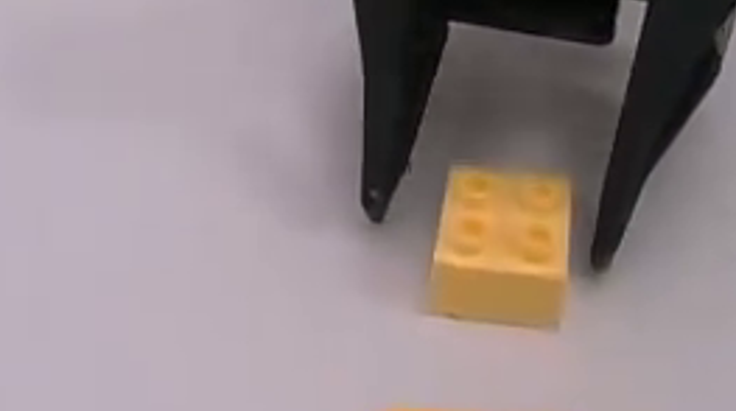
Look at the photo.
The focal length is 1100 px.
<question>I need the width of the light yellow block at x=505, y=222.
a: 2 centimeters
b: 3 centimeters</question>
<answer>b</answer>
